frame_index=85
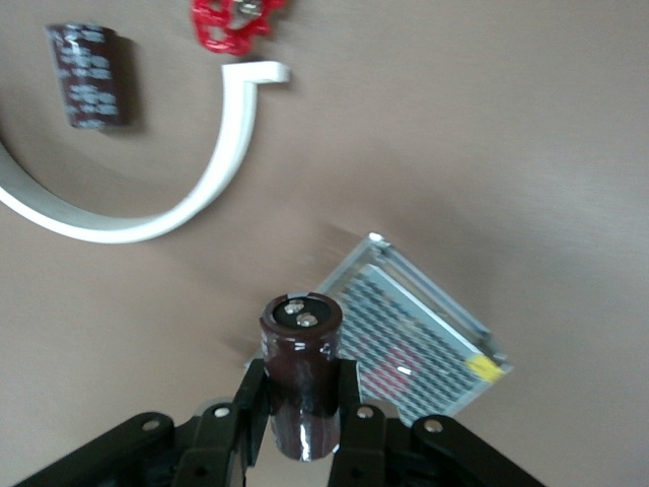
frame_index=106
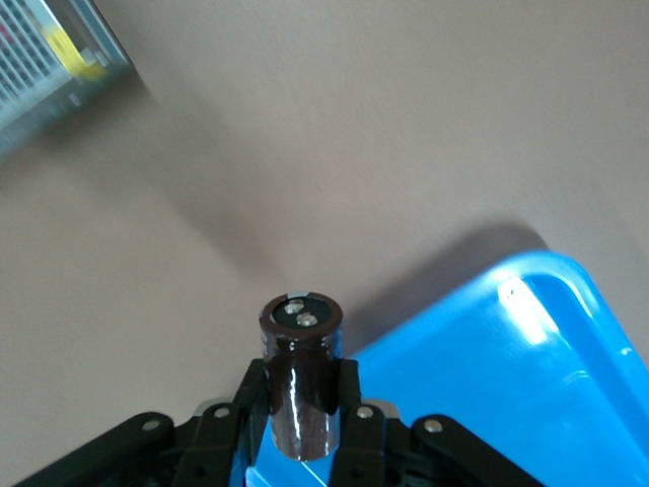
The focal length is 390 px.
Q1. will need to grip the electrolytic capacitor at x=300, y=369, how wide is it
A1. 26 mm

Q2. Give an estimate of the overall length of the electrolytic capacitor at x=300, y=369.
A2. 65 mm

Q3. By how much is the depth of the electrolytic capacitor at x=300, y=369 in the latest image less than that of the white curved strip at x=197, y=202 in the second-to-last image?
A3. 73 mm

